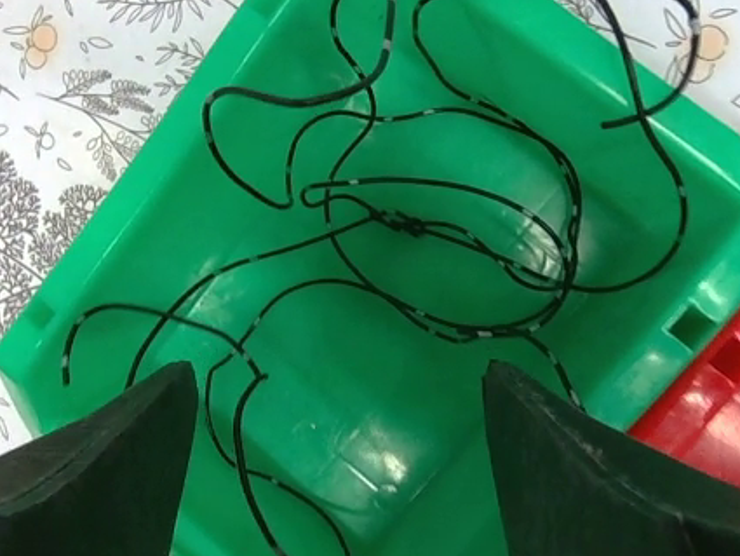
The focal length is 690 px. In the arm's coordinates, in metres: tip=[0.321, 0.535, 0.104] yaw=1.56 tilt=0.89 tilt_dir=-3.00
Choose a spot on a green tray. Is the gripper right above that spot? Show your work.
Green tray: pixel (366, 413)
Going straight down, the gripper lands at: (386, 349)
Offset right in the picture: about -0.007 m
Offset up in the picture: about -0.022 m
Picture right, in the arm's axes = (cos(yaw), sin(yaw)) = (cos(1.56), sin(1.56)) = (0.011, 1.000)
Picture up, in the arm's axes = (-sin(yaw), cos(yaw)) = (-1.000, 0.011)
Move = offset right * picture right + offset up * picture up = -0.007 * (0.011, 1.000) + (-0.022) * (-1.000, 0.011) = (0.022, -0.007) m
Target = tip + move = (0.321, 0.535) + (0.022, -0.007) = (0.343, 0.528) m
Length of the move = sqrt(0.022^2 + (-0.007)^2) = 0.023 m
Lined up (within 0.02 m)? 0.023 >= 0.02, so no
